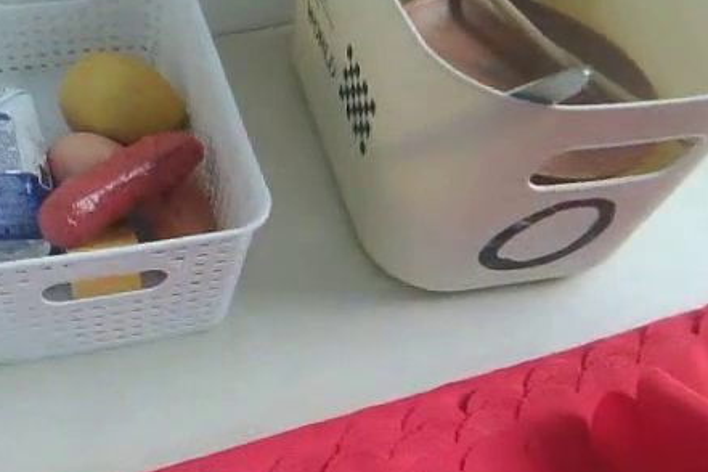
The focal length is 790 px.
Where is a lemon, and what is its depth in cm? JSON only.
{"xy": [121, 92], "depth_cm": 40.9}
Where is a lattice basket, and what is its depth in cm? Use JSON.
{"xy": [56, 312], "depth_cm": 34.5}
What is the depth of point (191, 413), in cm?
37.6
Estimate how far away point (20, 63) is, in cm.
47.0
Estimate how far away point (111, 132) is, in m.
0.41
